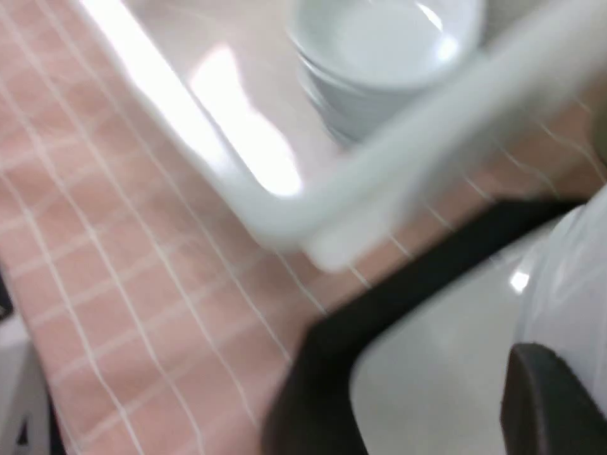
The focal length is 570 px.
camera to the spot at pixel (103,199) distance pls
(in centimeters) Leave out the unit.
48.5
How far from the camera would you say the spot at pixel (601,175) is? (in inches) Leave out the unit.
16.5
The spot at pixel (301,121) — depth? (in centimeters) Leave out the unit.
48.9
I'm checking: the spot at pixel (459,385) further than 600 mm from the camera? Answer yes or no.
no
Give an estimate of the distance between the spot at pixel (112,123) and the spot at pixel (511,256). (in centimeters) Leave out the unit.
35.3
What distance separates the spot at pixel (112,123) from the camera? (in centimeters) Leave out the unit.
51.7
